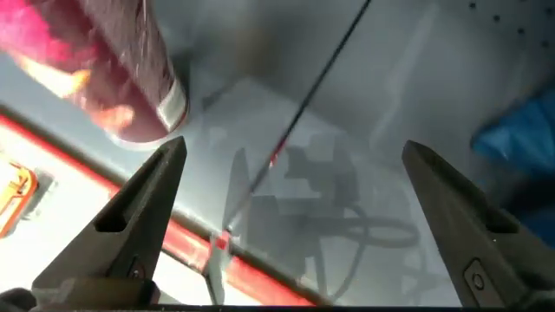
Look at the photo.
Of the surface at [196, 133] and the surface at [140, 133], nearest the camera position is the surface at [140, 133].
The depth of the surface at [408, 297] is 20.7 centimeters.
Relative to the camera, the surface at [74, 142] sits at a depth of 21.3 centimeters.
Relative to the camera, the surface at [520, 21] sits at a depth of 28.3 centimeters.
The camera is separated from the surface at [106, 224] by 7.8 centimeters.
